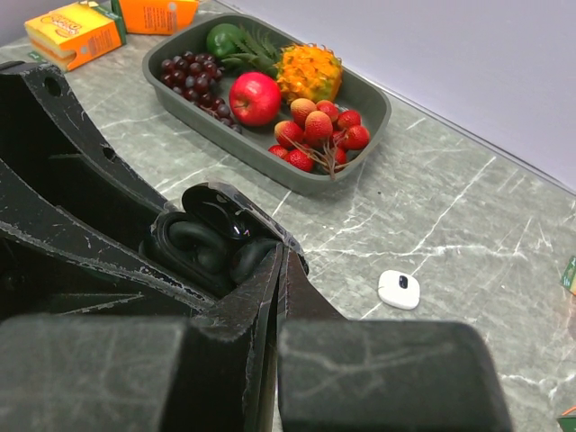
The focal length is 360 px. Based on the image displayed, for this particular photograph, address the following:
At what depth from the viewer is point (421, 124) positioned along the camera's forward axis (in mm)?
669

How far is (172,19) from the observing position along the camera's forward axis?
2.044 ft

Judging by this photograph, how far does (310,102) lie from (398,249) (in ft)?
0.815

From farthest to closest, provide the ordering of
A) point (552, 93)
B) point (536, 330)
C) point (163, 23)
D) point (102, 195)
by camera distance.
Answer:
point (163, 23) → point (552, 93) → point (536, 330) → point (102, 195)

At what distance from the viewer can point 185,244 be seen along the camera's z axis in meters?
0.140

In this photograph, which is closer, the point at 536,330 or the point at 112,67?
the point at 536,330

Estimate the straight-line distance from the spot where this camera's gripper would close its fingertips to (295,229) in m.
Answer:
0.334

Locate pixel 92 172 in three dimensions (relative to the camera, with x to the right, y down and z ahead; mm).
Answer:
(-82, -17, 142)

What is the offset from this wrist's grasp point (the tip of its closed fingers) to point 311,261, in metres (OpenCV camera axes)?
(0.028, 0.043, 0.313)

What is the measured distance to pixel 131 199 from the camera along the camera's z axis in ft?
0.489

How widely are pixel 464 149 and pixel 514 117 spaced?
0.333 ft

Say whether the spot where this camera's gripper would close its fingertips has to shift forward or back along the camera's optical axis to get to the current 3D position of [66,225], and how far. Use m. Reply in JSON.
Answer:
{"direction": "back", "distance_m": 0.029}

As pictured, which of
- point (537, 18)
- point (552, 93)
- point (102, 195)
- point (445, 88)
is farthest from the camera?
point (445, 88)

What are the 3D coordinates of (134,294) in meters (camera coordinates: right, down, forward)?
(-0.061, 0.031, 0.133)

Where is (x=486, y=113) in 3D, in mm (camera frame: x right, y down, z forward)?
(361, -189, 661)

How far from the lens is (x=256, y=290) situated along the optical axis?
0.322 ft

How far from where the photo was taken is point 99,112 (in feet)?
1.701

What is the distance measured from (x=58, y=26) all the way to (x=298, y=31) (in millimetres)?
432

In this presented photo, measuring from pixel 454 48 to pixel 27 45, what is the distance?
0.706 m

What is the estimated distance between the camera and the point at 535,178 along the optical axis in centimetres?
65.6

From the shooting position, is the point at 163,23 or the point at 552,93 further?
the point at 163,23

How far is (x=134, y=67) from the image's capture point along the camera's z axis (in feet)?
1.922

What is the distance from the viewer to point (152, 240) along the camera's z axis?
0.135 meters

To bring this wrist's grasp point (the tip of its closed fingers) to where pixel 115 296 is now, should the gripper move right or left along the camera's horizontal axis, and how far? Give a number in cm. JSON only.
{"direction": "left", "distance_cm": 6.3}

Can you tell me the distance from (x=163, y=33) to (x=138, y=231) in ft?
2.005

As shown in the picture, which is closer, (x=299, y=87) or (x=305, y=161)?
(x=305, y=161)
